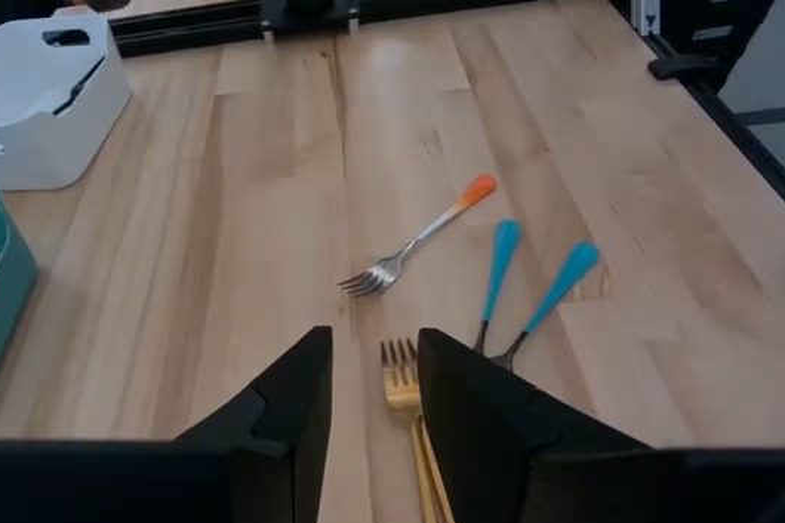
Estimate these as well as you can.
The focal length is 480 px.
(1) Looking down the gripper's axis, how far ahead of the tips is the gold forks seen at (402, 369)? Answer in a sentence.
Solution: The along-axis distance from the fingertips to the gold forks seen at (402, 369) works out to 16.5 cm.
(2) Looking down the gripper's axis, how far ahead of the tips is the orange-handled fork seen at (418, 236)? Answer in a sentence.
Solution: The along-axis distance from the fingertips to the orange-handled fork seen at (418, 236) works out to 27.1 cm.
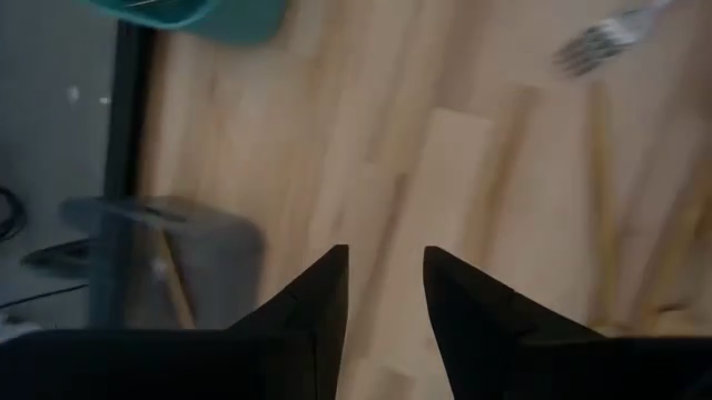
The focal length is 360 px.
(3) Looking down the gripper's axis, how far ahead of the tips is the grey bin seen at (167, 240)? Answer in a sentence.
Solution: The along-axis distance from the fingertips to the grey bin seen at (167, 240) works out to 20.4 cm.
